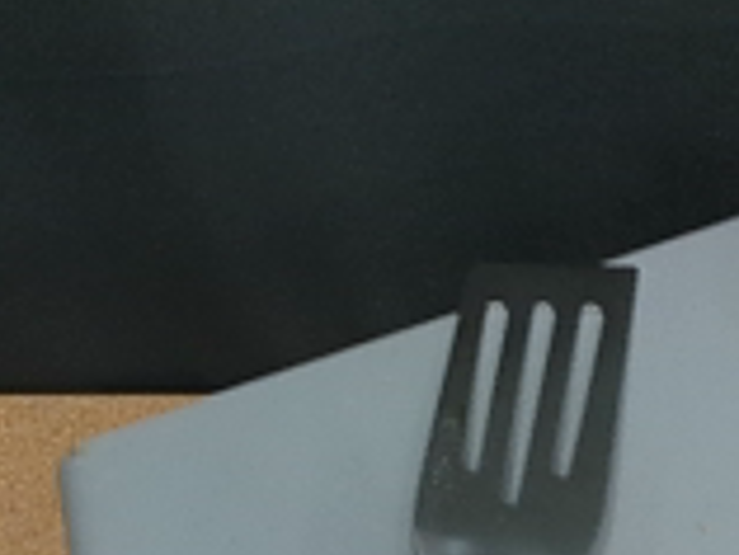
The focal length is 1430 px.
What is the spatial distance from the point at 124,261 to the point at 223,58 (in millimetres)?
125

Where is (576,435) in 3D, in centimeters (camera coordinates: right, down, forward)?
(4.7, 3.6, 32.5)

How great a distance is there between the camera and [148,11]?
512 mm

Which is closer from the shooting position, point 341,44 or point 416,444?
point 416,444

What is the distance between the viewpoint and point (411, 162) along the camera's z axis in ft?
1.812

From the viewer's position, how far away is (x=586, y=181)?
0.550 metres

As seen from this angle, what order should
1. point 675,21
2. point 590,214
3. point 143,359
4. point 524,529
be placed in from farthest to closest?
1. point 143,359
2. point 590,214
3. point 675,21
4. point 524,529

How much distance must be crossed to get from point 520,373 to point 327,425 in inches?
1.87

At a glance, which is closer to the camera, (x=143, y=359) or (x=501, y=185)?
(x=501, y=185)

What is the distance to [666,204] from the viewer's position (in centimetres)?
55.5

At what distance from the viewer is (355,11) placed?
0.503m

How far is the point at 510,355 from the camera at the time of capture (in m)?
0.342

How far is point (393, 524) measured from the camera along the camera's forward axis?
320mm

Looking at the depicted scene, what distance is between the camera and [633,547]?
30.6 cm

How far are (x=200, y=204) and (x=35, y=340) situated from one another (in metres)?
0.133

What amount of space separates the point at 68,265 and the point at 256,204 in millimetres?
97

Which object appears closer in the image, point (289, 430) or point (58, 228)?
point (289, 430)

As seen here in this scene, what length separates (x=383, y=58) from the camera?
517mm

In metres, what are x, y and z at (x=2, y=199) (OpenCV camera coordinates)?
(-0.150, -0.031, 0.592)

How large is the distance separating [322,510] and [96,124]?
0.889 ft

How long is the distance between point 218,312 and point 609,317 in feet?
1.035

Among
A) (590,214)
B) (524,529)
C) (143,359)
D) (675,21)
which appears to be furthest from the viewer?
(143,359)

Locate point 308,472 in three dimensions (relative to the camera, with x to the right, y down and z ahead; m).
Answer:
(-0.014, 0.046, 0.334)
